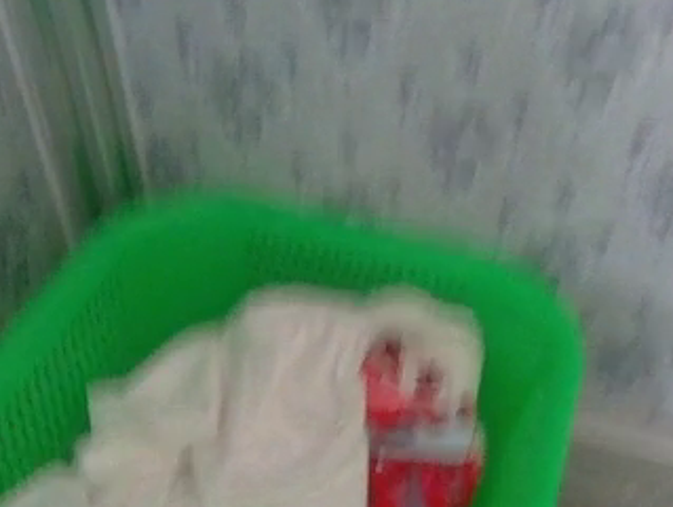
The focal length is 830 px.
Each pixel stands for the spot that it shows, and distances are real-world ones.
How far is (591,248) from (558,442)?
0.385 ft

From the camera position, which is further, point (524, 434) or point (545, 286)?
point (545, 286)

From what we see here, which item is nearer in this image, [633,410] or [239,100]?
[239,100]

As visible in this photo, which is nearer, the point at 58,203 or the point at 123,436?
the point at 123,436

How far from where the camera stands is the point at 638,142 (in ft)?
1.26

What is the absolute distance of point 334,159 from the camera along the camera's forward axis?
456 mm

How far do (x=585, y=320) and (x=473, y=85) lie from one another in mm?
160

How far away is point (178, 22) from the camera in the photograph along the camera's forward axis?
17.01 inches

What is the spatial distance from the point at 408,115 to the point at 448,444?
0.551 feet

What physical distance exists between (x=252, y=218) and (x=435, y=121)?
0.403 ft

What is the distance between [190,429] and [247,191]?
14.3 cm

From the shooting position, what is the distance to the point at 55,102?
1.496 feet

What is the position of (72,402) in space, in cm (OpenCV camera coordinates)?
(-12.9, 7.5, 43.7)

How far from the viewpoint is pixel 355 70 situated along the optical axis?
0.41 meters

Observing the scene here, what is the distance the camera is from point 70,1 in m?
0.43

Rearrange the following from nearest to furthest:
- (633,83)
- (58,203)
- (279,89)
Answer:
1. (633,83)
2. (279,89)
3. (58,203)

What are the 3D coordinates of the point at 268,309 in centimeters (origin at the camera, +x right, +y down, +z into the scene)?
(-3.4, 3.0, 44.9)

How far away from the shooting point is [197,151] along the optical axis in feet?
1.59

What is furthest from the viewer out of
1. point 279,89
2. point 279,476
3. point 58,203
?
point 58,203

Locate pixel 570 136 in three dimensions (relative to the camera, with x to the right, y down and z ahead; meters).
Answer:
(0.114, -0.057, 0.394)

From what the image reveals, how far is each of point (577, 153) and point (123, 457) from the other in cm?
26.5

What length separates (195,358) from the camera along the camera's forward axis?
18.09 inches

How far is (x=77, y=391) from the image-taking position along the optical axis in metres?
0.44
